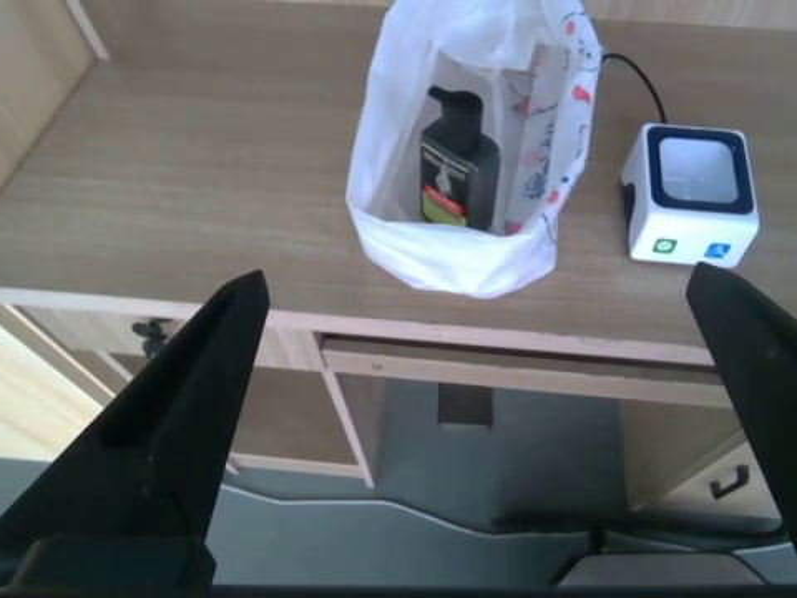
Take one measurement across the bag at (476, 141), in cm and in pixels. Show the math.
Real span ≈ 16.8 cm
Opposite edges: (360, 124), (585, 157)
Span in pixels = √((585 - 360)² + (157 - 124)²) = 227 px
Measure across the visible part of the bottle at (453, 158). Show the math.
Real span ≈ 6.2 cm
Opposite edges: (420, 158), (498, 158)
Span in pixels = 498 - 420 = 78 px
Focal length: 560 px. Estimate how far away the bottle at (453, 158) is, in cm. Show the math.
Distance = focal length · real span / span in pixels = 560 · 6.2 / 78 = 44.5 cm
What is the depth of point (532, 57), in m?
0.571
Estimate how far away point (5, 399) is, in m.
0.750
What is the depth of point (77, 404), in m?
0.731
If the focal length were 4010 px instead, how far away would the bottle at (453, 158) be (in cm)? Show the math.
Distance = focal length · real span / span in pixels = 4010 · 6.2 / 78 = 318.7 cm
